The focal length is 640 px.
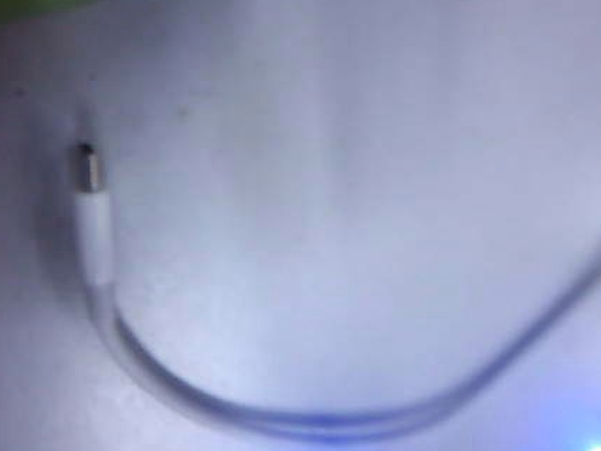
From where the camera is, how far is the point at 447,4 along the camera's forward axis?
131mm

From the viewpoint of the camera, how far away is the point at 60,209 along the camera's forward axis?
0.126 meters

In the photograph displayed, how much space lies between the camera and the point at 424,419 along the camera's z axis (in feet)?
0.543

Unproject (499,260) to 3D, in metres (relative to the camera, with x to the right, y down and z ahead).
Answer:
(0.048, 0.008, 0.155)

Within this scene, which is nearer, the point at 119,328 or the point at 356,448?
the point at 119,328

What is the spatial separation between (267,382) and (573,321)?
8.1 cm

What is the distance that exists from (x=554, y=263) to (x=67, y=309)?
0.114 m

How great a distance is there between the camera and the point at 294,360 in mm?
150

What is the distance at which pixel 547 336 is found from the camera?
6.55 inches

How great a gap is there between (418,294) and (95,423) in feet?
0.257

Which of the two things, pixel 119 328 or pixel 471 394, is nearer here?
pixel 119 328

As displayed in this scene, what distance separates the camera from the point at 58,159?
0.401ft

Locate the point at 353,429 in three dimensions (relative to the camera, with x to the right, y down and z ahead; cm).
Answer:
(1.3, 5.1, 16.1)

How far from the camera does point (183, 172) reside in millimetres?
129

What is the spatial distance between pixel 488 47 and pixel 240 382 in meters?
0.092

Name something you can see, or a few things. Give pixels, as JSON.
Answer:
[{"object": "Type-C charging cable", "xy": [274, 423]}]

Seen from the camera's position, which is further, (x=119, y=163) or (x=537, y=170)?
(x=537, y=170)

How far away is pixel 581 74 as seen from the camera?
0.143 m
